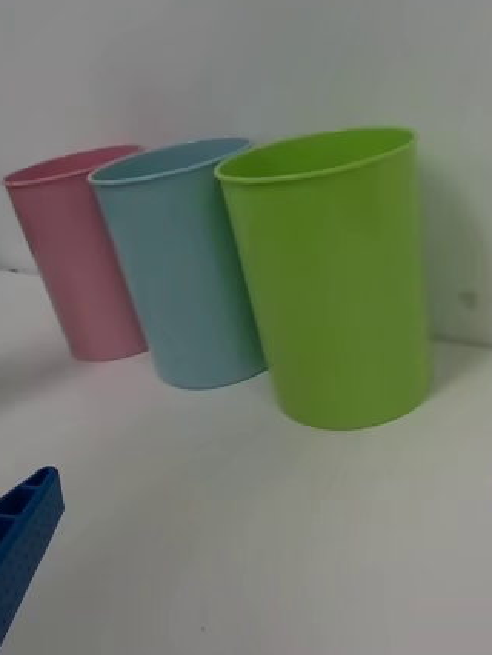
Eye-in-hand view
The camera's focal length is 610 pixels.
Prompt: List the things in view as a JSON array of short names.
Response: ["pink container", "light blue container", "green container", "dark blue gripper finger", "white surface", "white wall"]

Prompt: Work out how far the green bin @ (334, 274) is from the camera's viewpoint.
Response: The camera is 0.446 m from the green bin @ (334, 274).

Prompt: What is the distance between the camera and point (226, 254)?
Response: Around 0.557 m.

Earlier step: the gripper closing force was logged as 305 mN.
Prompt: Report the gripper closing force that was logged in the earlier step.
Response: The logged gripper closing force was 305 mN.

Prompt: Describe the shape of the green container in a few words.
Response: Round, open-topped, tapering towards the base

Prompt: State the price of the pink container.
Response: The photo can't show what the pink container cost, so I can't tell.

